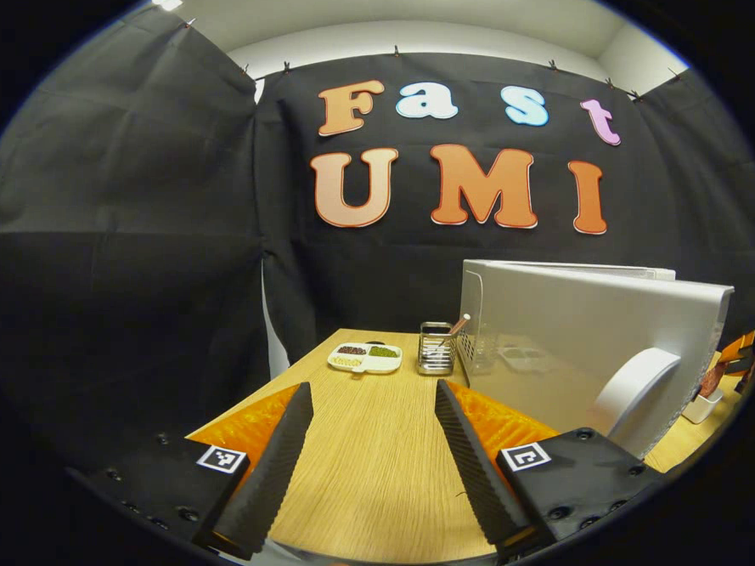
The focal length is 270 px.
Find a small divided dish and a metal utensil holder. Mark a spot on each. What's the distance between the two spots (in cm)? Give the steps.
Small divided dish: pixel (355, 357), depth: about 58.3 cm
Metal utensil holder: pixel (434, 340), depth: about 56.5 cm
Gap across the image: about 18.0 cm
Depth gap = 58.3 - 56.5 = 1.8 cm
Total distance = sqrt(gap across the image^2 + depth gap^2) = sqrt(18.0^2 + 1.8^2) = 18.1 cm
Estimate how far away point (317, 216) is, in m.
0.975
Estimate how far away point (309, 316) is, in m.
1.078
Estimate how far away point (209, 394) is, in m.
0.661
